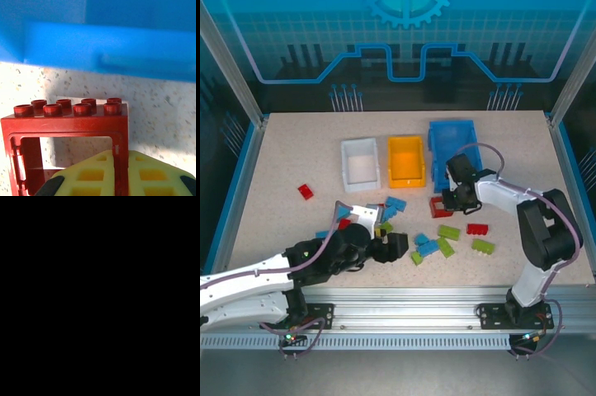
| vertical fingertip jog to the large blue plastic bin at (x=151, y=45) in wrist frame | Up by 65 mm |
